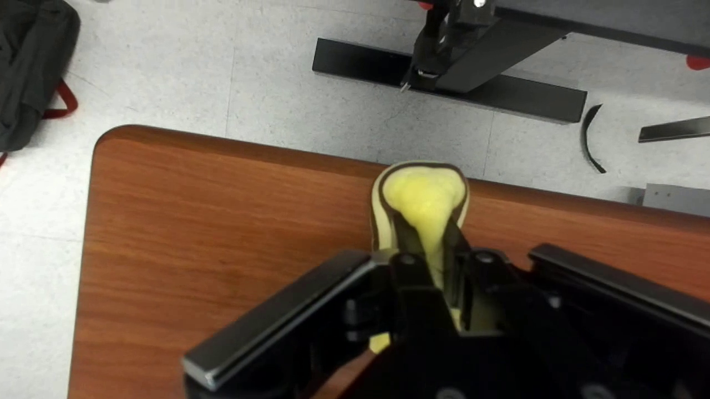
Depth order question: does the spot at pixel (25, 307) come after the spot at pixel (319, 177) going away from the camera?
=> Yes.
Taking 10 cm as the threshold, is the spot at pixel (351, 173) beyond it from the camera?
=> Yes.
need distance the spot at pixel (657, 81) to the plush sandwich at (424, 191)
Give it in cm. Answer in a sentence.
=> The distance of the spot at pixel (657, 81) from the plush sandwich at (424, 191) is about 99.5 cm.
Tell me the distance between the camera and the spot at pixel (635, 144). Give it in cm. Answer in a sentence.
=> The spot at pixel (635, 144) is at a depth of 91.6 cm.
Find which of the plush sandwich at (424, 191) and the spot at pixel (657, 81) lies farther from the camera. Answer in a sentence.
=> Between the spot at pixel (657, 81) and the plush sandwich at (424, 191), the one that lies farther from the camera is the spot at pixel (657, 81).
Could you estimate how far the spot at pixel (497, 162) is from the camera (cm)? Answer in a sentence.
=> Measured from the camera, the spot at pixel (497, 162) is 92.9 cm away.
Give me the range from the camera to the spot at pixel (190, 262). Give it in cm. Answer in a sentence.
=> From where the picture was taken, the spot at pixel (190, 262) is about 20.7 cm away.
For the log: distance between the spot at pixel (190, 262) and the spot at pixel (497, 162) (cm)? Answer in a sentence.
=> The actual distance between the spot at pixel (190, 262) and the spot at pixel (497, 162) is close to 83.7 cm.
